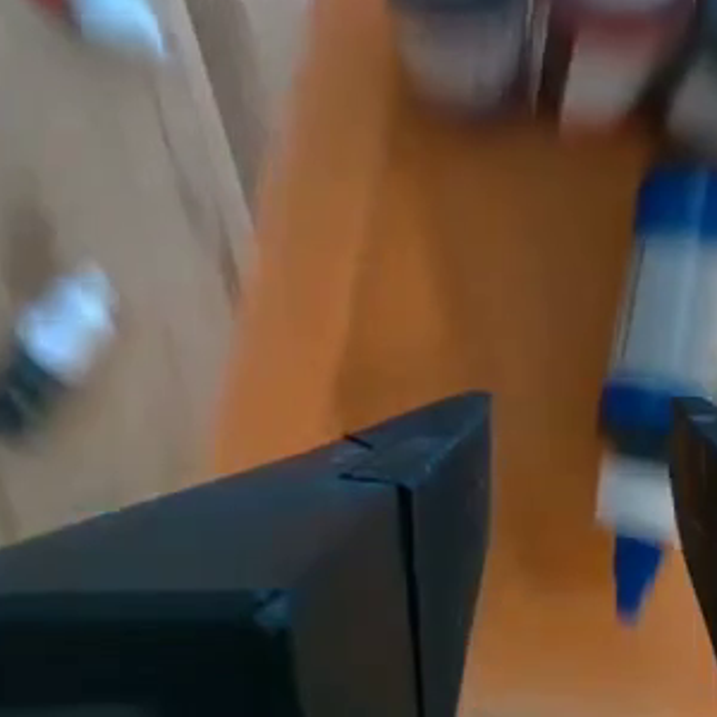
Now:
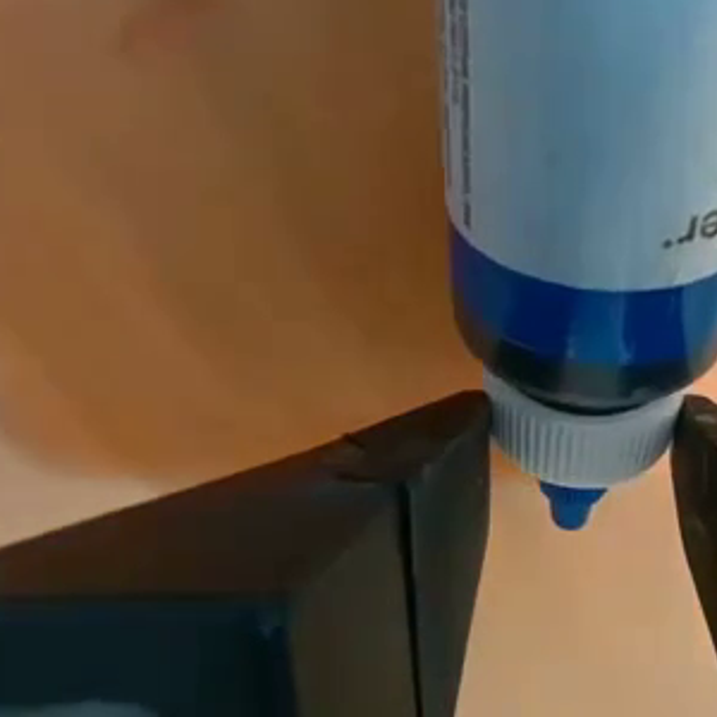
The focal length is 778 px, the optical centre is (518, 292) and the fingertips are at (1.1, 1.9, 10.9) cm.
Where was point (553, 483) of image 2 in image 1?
[620, 536]
